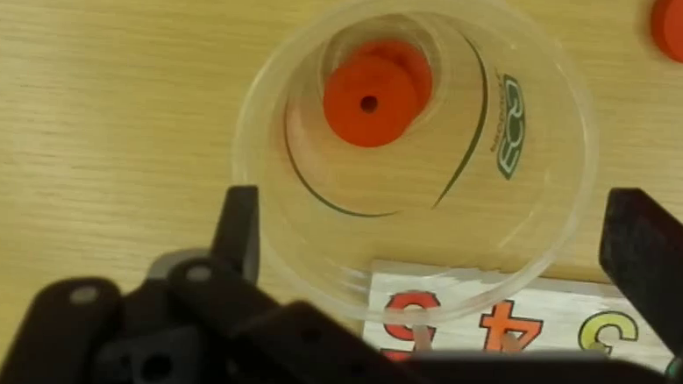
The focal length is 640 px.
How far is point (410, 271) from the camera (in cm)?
29.5
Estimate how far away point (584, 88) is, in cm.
27.1
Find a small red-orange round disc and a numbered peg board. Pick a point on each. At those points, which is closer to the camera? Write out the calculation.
Small red-orange round disc: pixel (369, 103), depth ≈ 25.6 cm
Numbered peg board: pixel (565, 316), depth ≈ 29.6 cm
Comparison: 25.6 < 29.6
Answer: small red-orange round disc
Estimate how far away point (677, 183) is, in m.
0.28
